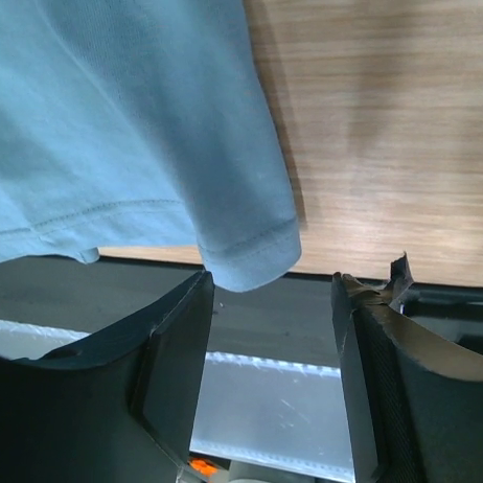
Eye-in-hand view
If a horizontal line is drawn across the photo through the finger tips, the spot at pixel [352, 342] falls below it.
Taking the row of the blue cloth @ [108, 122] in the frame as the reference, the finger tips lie below it.
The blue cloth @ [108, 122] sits 0.09 m from the gripper's fingertips.
